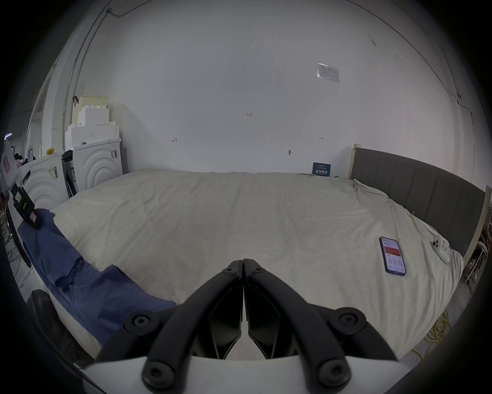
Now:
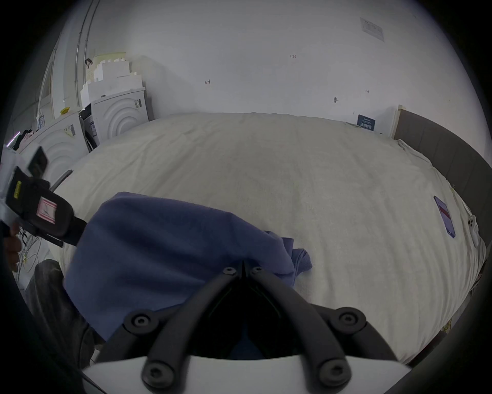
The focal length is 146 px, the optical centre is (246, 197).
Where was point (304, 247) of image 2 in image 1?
hidden
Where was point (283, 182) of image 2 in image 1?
[198, 259]
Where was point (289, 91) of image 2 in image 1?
[245, 149]
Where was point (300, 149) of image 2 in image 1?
[228, 222]
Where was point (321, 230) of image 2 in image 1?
hidden
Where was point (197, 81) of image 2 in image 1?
[165, 139]
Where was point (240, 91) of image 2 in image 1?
[202, 150]
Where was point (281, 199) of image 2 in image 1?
[190, 274]
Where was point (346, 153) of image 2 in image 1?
[273, 219]
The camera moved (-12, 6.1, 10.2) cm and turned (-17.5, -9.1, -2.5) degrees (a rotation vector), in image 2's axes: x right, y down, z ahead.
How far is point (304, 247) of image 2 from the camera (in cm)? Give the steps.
Same point in image 1: hidden, so can't triangulate
Estimated depth: about 14.3 cm
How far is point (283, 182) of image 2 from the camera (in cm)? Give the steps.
Same point in image 1: (198, 259)
Lens distortion: too large to triangulate
Estimated depth: about 23.0 cm
